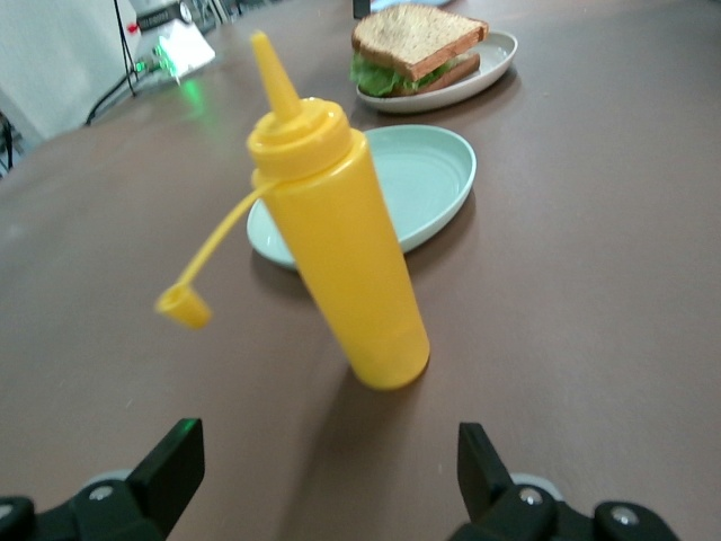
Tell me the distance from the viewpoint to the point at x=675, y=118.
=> about 34.7 centimetres
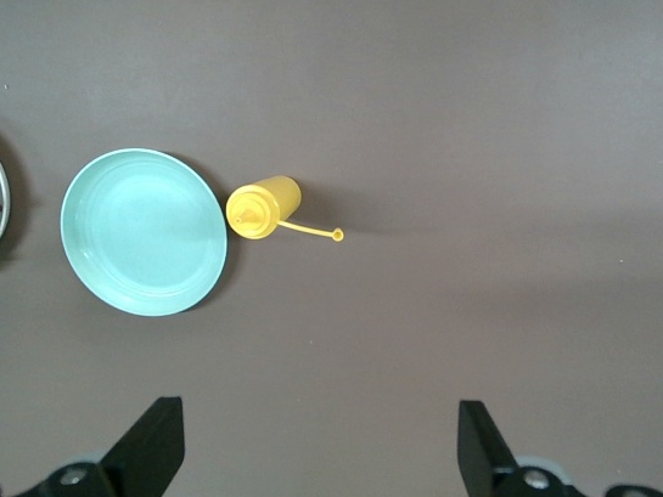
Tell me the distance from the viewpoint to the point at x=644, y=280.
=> about 52.6 centimetres
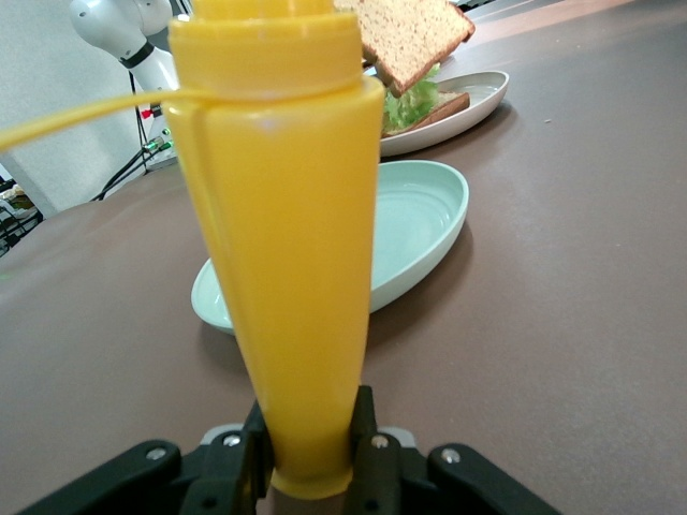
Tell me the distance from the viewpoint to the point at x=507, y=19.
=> about 95.4 centimetres
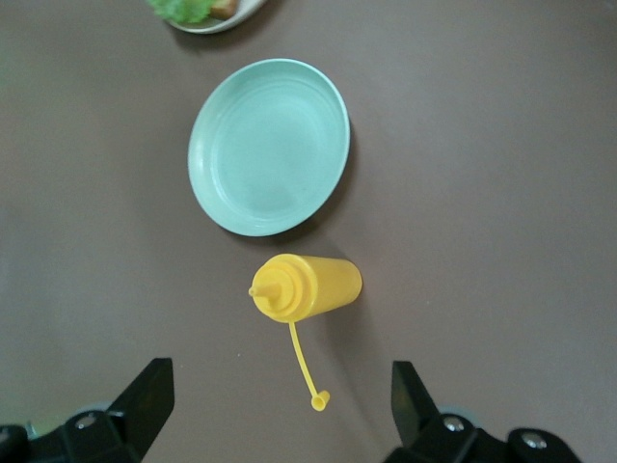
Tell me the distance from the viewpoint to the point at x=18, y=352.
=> about 56.1 centimetres
